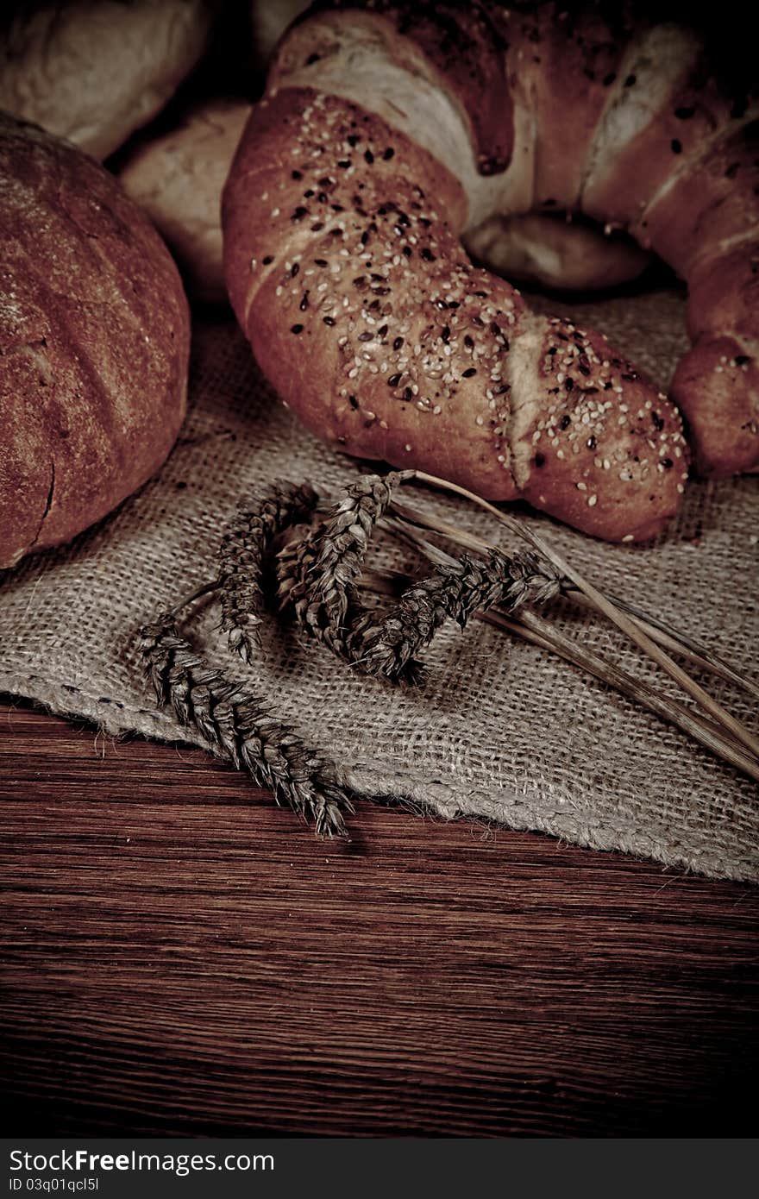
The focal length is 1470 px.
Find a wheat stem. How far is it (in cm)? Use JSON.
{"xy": [611, 615], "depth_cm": 41.8}
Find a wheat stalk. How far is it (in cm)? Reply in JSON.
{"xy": [243, 729], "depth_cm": 40.5}
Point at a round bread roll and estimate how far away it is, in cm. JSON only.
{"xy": [191, 188], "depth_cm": 53.2}
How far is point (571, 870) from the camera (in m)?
0.40
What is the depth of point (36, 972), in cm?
37.5
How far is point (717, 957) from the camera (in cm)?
38.2
